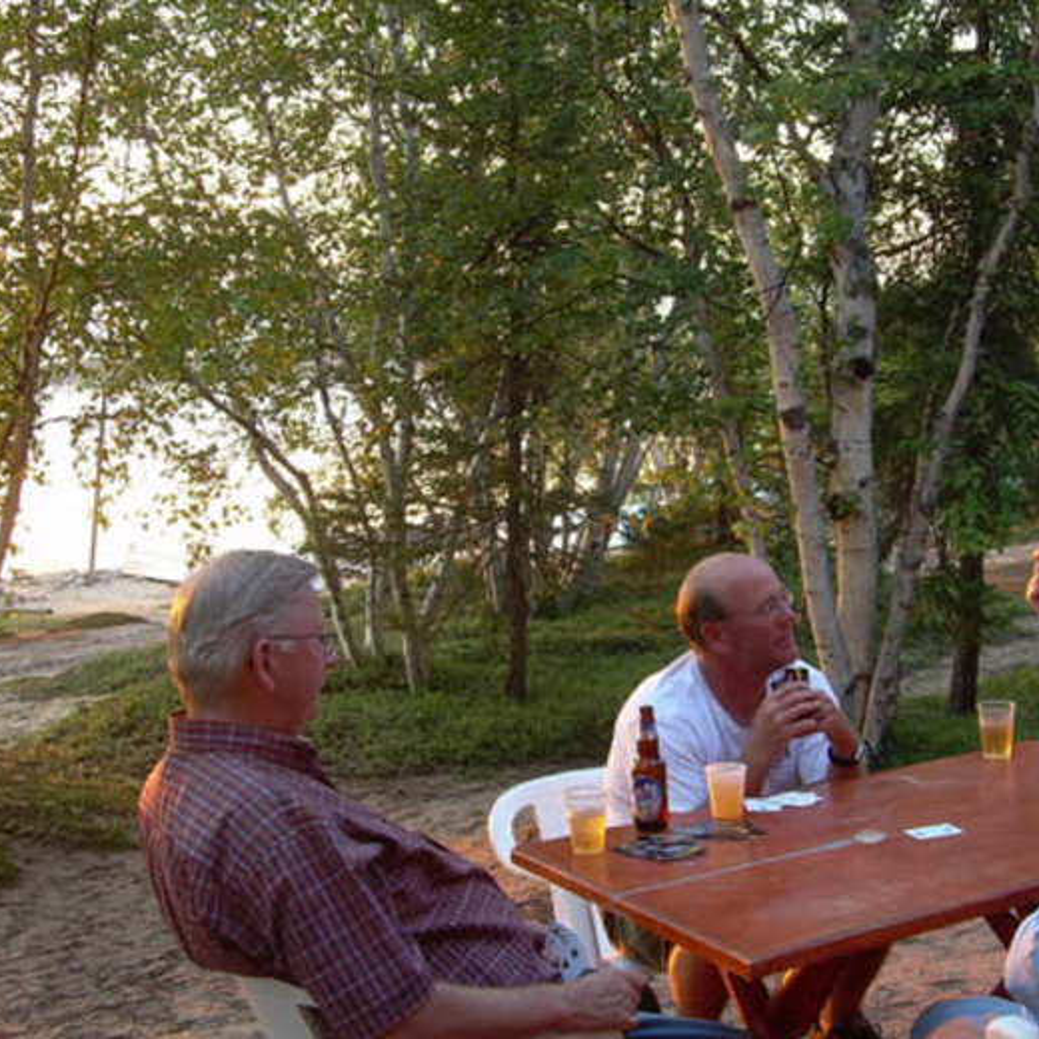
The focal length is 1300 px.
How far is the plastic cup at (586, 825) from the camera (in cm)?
318.6
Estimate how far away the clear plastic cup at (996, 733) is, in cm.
408.6
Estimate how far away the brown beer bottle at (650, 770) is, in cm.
333.2
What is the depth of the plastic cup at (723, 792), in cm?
335.4
